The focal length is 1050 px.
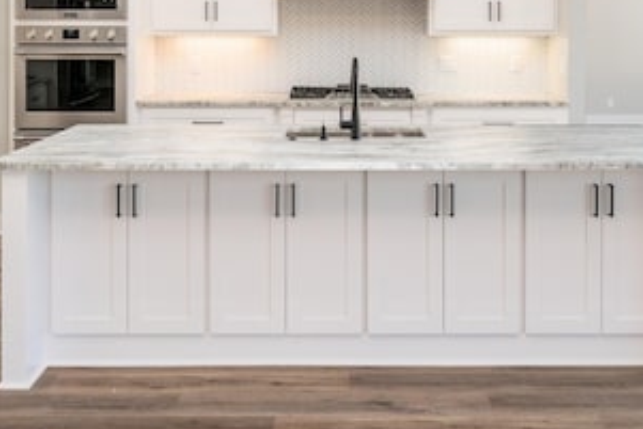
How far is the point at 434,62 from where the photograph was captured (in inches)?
288

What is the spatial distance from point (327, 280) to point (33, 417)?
1194 millimetres

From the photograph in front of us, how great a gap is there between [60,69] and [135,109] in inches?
21.4

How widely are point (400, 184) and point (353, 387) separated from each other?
2.60ft

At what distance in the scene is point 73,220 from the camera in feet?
13.5

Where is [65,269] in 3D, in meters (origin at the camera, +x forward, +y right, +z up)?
(4.12, -0.99, -0.21)

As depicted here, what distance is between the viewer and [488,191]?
13.4 ft

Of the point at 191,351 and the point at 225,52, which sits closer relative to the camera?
the point at 191,351

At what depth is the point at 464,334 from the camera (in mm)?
4148

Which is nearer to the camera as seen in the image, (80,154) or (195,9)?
(80,154)

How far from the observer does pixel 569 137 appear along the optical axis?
446 centimetres

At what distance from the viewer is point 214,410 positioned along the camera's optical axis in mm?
3701

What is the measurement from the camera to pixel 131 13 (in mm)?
6856

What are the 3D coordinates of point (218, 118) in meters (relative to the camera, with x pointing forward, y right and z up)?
(6.84, -0.67, 0.63)

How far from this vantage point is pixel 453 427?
351cm

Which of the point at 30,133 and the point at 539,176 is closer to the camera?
the point at 539,176

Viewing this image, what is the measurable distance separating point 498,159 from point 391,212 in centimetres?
50

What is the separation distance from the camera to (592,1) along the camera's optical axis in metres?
14.1

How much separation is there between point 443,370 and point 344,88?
343cm

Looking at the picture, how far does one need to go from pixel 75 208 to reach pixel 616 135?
2.30 metres

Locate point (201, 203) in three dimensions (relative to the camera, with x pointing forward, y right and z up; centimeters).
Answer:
(410, -46, 4)
